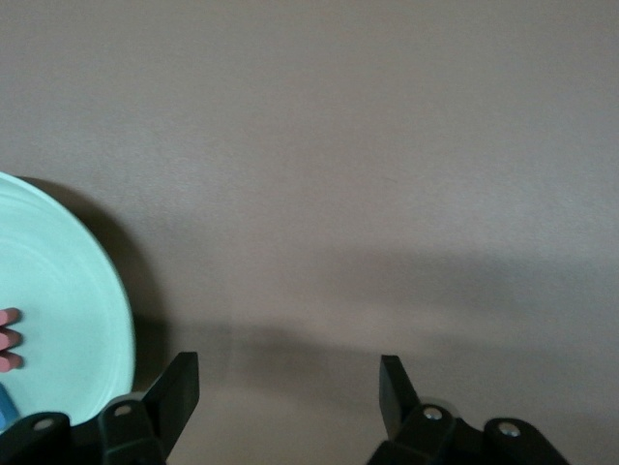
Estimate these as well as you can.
| distance camera to point (420, 139) (mm) | 221 |
| point (453, 242) z distance from camera (mm) | 223 |
| lens-to-point (289, 210) distance (mm) | 222 |
| point (122, 57) range from camera (mm) | 218 |
| depth of point (425, 99) (mm) | 220 |
| true distance point (585, 28) to point (428, 217) (mm) | 144 |
